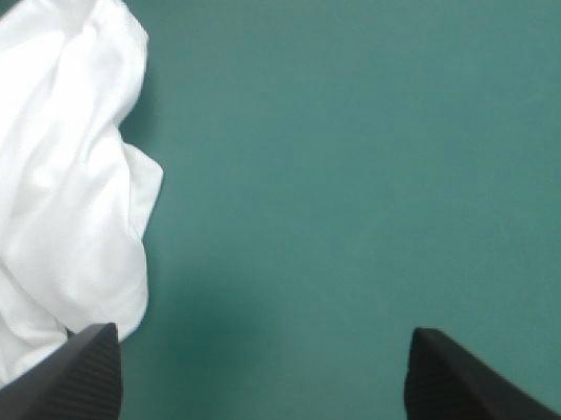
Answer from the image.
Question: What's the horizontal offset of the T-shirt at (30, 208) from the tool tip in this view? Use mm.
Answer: 122 left

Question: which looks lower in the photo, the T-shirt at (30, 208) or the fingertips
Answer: The fingertips.

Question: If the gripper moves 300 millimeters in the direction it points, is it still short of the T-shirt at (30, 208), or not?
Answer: No.

